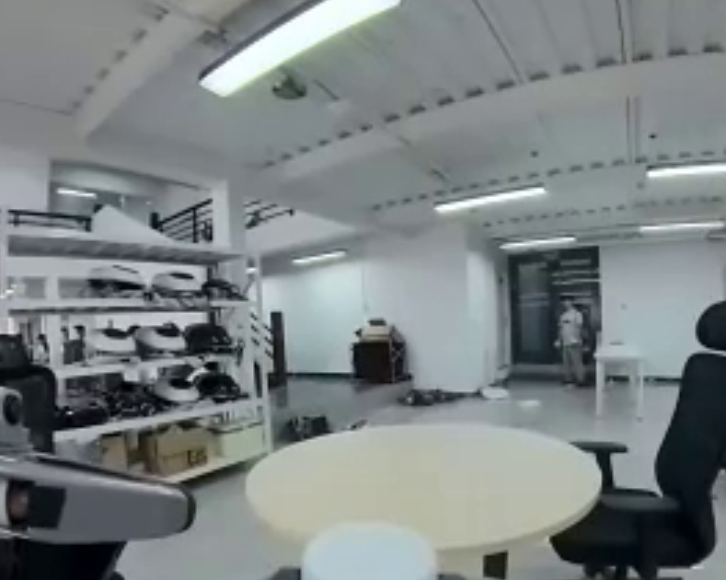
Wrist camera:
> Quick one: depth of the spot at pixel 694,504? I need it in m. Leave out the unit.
0.91
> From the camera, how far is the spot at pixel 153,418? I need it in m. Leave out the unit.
2.48
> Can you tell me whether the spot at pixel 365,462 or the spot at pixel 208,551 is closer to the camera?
spot at pixel 365,462
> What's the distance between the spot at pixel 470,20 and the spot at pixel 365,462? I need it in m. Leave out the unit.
2.32
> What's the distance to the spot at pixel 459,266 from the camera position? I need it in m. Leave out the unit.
5.11
